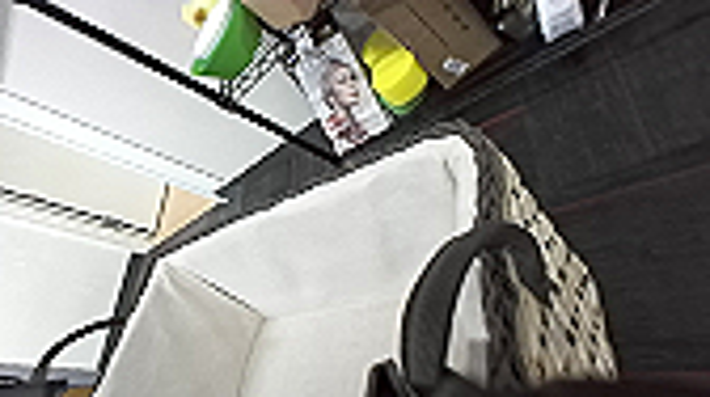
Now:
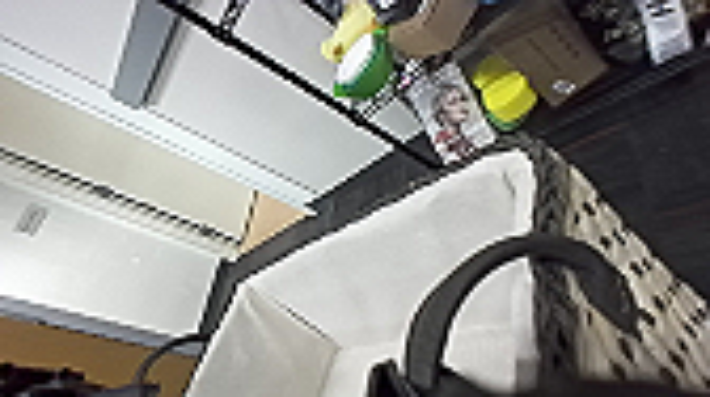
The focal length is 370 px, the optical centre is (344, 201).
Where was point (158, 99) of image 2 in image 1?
[3, 76]
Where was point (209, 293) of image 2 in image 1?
[120, 288]
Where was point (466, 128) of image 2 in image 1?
[358, 113]
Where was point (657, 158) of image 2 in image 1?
[552, 145]
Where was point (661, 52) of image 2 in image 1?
[552, 28]
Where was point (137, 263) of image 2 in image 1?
[24, 265]
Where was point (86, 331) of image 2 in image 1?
out of view
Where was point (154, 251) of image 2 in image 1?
[46, 249]
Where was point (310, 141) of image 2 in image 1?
[205, 123]
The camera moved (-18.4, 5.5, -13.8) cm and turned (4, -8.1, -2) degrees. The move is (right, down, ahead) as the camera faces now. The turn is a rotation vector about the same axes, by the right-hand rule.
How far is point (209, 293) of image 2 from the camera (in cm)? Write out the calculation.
Same point in image 1: (120, 288)
Lens distortion: small
Corrected for the turn = (120, 288) rotated by (-4, 8.1, 2) degrees = (180, 302)
Shift in x = 180 - 209 = -29 px
Pixels from centre = 180 - 344 = -164 px
Depth = (focal length × move right - pixels from centre × move ahead) / shift = (370 × (-18.4) - (-164) × (-13.8)) / (-29) = (-6808 - 2263.2) / (-29) = -9071.2 / (-29) = 312.8 cm
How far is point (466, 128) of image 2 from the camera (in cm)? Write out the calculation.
Same point in image 1: (358, 113)
Lens distortion: small
Corrected for the turn = (358, 113) rotated by (-4, 8.1, 2) degrees = (413, 140)
Shift in x = 413 - 466 = -53 px
Pixels from centre = 413 - 344 = 69 px
Depth = (focal length × move right - pixels from centre × move ahead) / shift = (370 × (-18.4) - 69 × (-13.8)) / (-53) = (-6808 - (-952.2)) / (-53) = -5855.8 / (-53) = 110.5 cm
